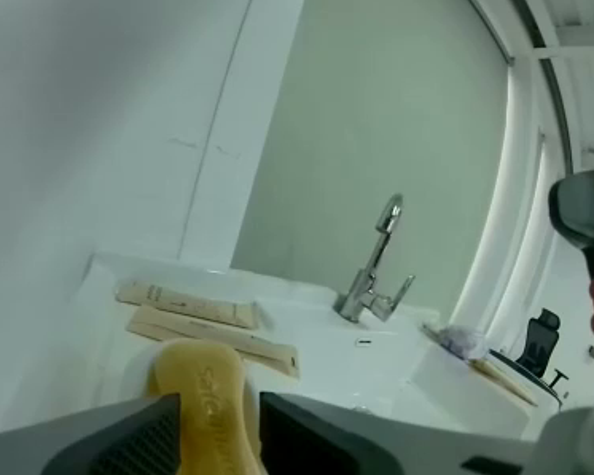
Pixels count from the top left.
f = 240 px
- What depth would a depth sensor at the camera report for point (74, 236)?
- 10.5 inches
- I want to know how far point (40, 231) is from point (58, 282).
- 3.6 inches
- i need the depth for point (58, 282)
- 10.1 inches
